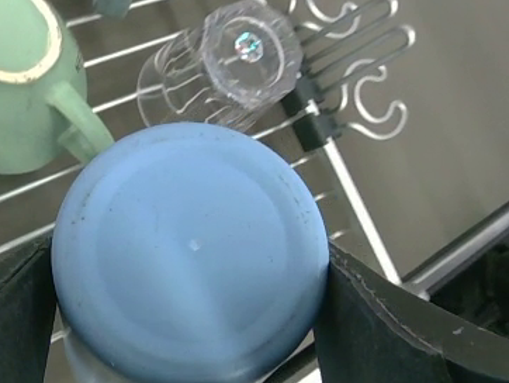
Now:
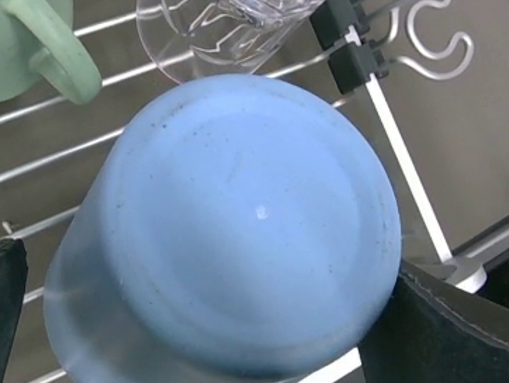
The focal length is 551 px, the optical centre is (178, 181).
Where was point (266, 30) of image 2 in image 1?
[247, 111]
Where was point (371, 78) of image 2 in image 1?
[329, 141]
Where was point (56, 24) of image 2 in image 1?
[87, 112]
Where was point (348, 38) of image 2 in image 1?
[308, 109]
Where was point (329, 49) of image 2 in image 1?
[293, 117]
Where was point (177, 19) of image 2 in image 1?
[175, 100]
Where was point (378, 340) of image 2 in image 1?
on the gripper
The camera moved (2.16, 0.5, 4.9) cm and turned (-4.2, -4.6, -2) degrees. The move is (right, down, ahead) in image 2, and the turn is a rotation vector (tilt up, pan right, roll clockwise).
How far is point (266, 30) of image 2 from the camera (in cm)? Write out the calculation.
In image 1: (247, 111)
Lens distortion: small
Without the rotation = (247, 111) rotated by (4.2, 4.6, 2) degrees = (297, 72)
Disparity in y = 72 - 30 = 42 px
Pixels from centre = 72 - 181 = -109 px
Depth = (focal length · move down - pixels from centre · move ahead) / disparity = (551 · 0.5 - (-109) · 4.9) / 42 = (275.5 - (-534.1)) / 42 = 809.6 / 42 = 19.3 cm
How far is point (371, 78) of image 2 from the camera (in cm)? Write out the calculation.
In image 1: (329, 141)
Lens distortion: small
Without the rotation = (329, 141) rotated by (4.2, 4.6, 2) degrees = (381, 105)
Disparity in y = 105 - 78 = 27 px
Pixels from centre = 105 - 181 = -76 px
Depth = (focal length · move down - pixels from centre · move ahead) / disparity = (551 · 0.5 - (-76) · 4.9) / 27 = (275.5 - (-372.4)) / 27 = 647.9 / 27 = 24.0 cm
